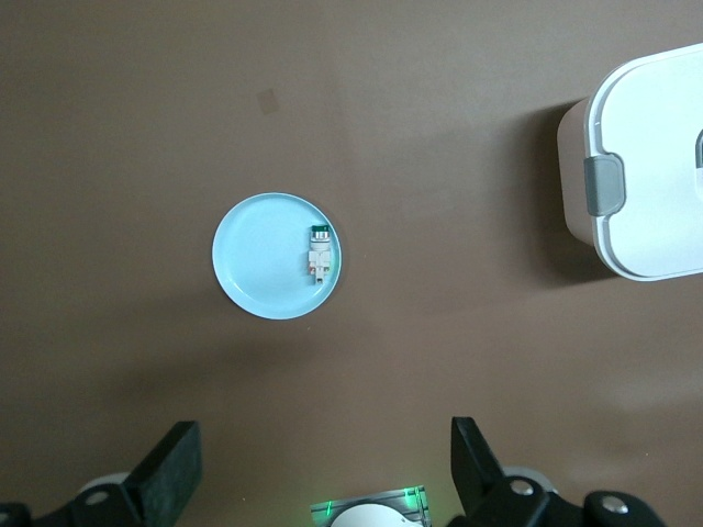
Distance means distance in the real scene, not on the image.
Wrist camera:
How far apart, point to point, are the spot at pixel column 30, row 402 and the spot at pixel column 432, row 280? 66.6 centimetres
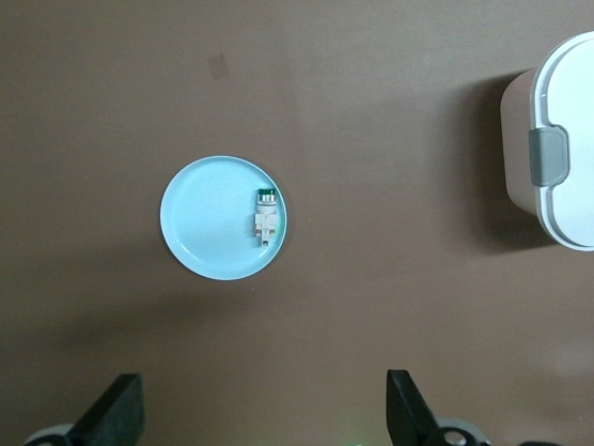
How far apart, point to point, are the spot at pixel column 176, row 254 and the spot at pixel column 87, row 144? 20.3 centimetres
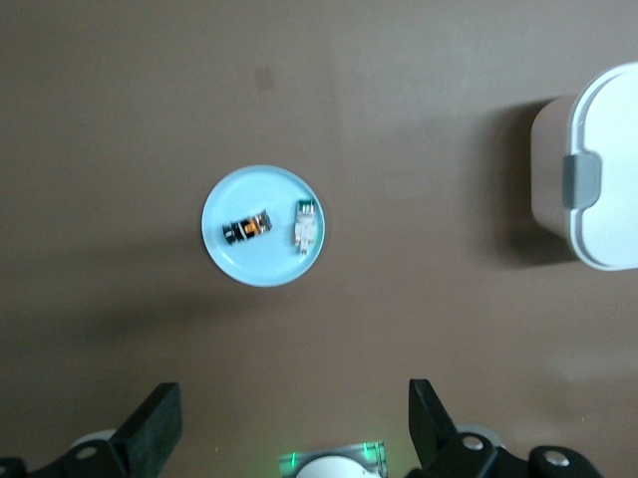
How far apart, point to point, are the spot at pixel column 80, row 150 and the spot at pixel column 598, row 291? 85.0 centimetres
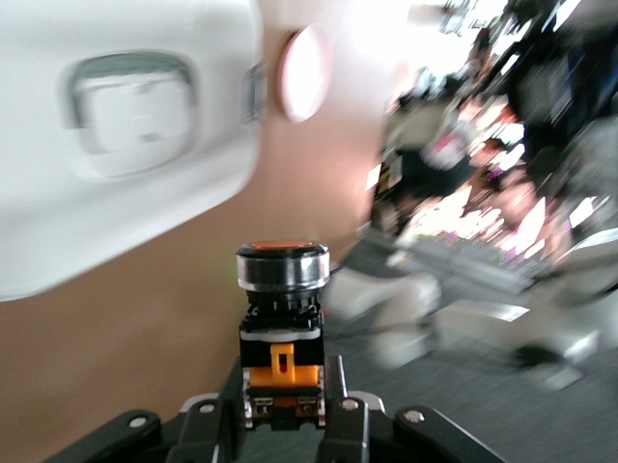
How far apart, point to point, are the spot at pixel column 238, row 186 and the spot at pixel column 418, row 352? 55.0 centimetres
